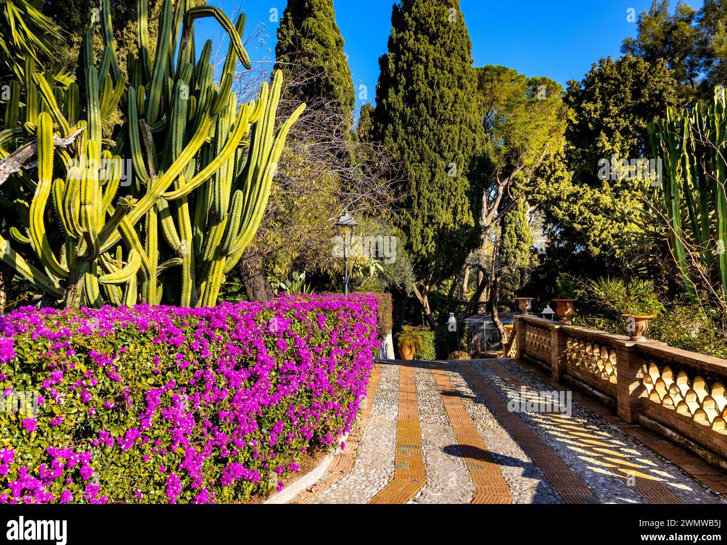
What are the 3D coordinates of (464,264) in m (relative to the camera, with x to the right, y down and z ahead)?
(4.59, -0.36, 19.92)

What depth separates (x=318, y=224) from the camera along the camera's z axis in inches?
361

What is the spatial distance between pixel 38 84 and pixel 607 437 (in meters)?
6.53

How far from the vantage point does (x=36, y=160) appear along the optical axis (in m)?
4.24

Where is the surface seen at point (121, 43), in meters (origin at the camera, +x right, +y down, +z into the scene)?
(-4.44, -4.20, 8.08)

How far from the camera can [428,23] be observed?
17888mm

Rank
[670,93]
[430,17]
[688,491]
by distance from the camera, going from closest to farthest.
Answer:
[688,491], [670,93], [430,17]

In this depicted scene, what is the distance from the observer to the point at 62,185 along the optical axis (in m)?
3.40

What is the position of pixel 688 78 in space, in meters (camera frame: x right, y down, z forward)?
(12.97, -7.73, 17.58)

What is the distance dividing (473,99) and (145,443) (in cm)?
1919

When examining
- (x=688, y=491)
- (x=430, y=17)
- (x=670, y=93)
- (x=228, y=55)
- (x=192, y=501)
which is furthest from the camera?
(x=430, y=17)

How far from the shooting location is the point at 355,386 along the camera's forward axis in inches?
211

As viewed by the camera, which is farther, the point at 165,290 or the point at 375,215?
the point at 375,215

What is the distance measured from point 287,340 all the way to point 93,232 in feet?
5.89

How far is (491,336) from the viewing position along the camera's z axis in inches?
772

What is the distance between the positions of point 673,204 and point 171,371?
861 centimetres

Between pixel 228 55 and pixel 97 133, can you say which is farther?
pixel 228 55

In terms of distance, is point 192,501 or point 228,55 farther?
point 228,55

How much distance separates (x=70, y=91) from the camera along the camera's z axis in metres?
4.09

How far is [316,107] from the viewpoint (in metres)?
14.9

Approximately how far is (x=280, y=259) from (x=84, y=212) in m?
4.82

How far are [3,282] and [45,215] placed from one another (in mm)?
2102

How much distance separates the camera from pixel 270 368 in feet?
10.6
